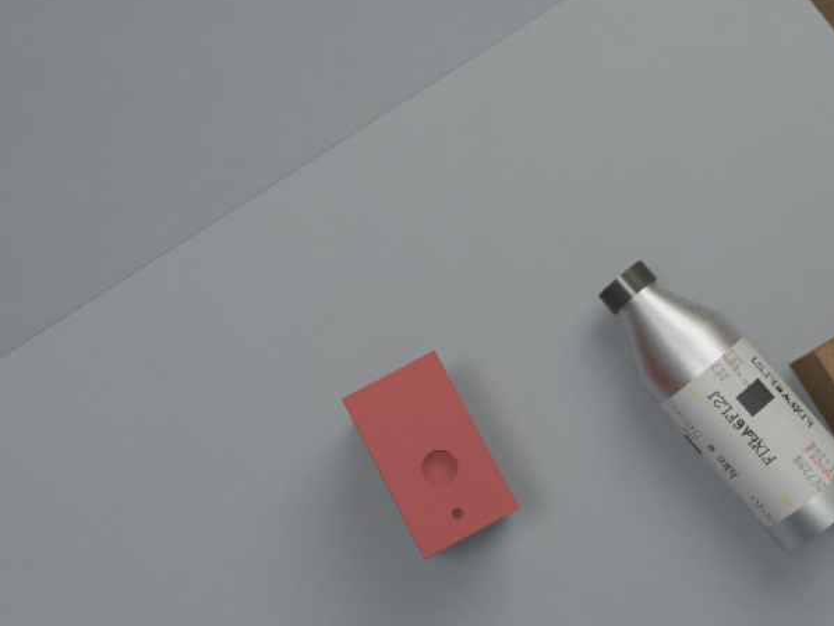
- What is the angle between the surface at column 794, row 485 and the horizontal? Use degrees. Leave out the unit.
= 20
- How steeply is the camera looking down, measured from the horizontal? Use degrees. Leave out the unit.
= 79
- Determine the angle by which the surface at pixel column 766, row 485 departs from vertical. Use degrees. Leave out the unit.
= 48
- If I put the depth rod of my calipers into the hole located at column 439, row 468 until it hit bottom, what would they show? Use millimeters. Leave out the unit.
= 7
